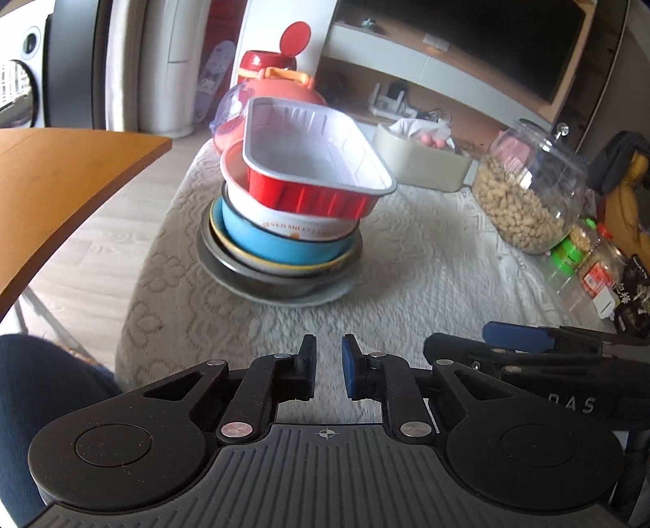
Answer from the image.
The distance between the lens and the beige box located at (421, 159) is 58.9 cm.
Taking depth into account, the grey plate located at (284, 297) and the white bowl located at (300, 225) are 7.3 cm apart.
Between the red foil tray located at (316, 163) and the blue bowl located at (284, 247), the greater distance from the camera belongs to the red foil tray.
